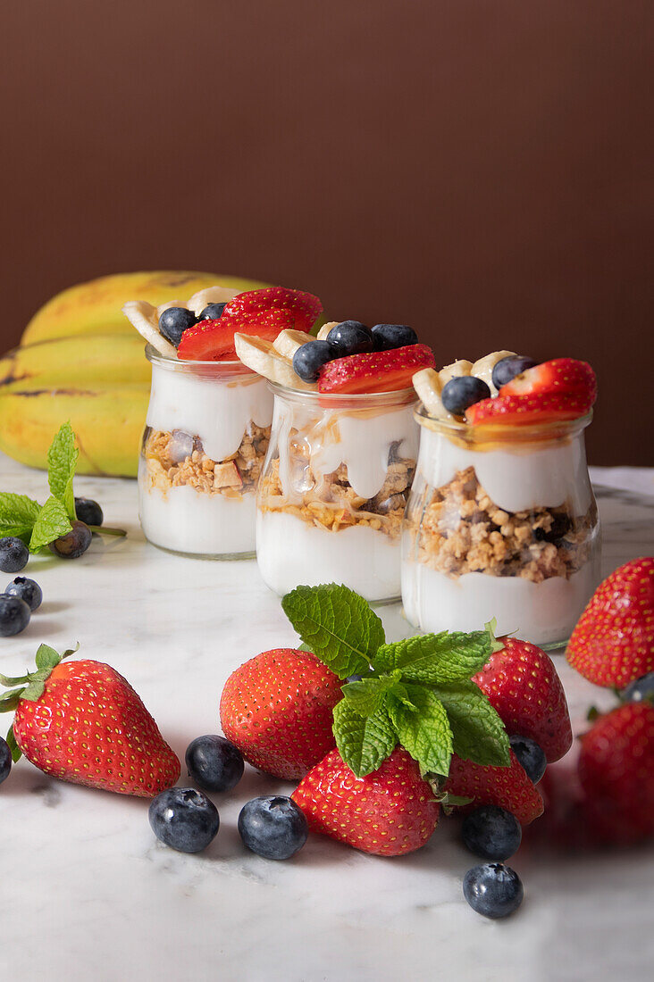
How far off is the yellow banana at (111, 297) from whoever took this picture, in meters? -> I'd estimate 0.733 m.
Judging from the image, how far is the glass jar at (500, 530) from the ripe red strawberry at (371, 804), in meters? -> 0.108 m or so.
Estimate the camera's range to the banana slice at (269, 362). In meters, please. -> That's 0.517 m.
Say the depth of the glass jar at (500, 530). In meters, please. -> About 0.471 m from the camera.
Is the mint sprig at (399, 686) set back farther from the camera than the spot at pixel (373, 425)? Write 1 for yes and 0 for no. -> 0
which of the ripe red strawberry at (371, 804) and the sliced strawberry on top at (224, 333) does the camera see from farther away -> The sliced strawberry on top is the farther one.
Is the camera closer to the spot at pixel (346, 263) than to the spot at pixel (86, 563)? Write 1 for yes and 0 for no. -> 0
So how far away from us is the spot at pixel (349, 718) in this picture, in meters? -> Depth: 0.399 m.
